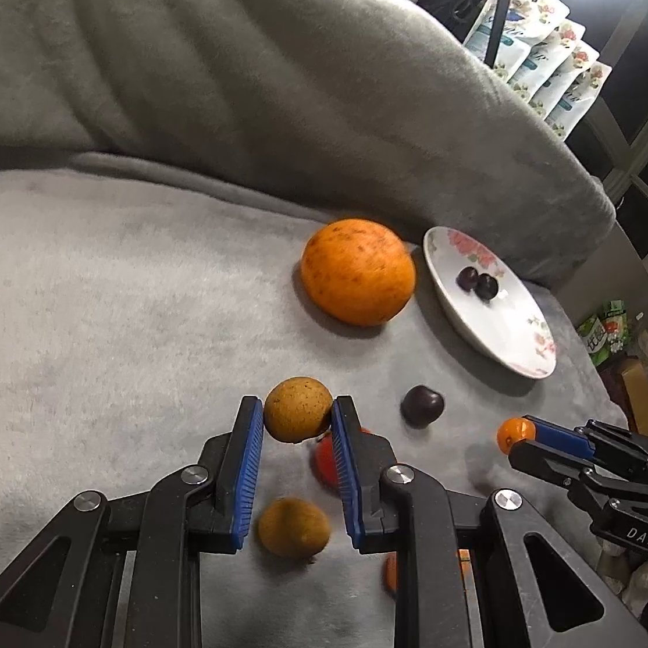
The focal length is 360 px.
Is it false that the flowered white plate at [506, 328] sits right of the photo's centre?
no
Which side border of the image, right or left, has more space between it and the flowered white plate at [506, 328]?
left
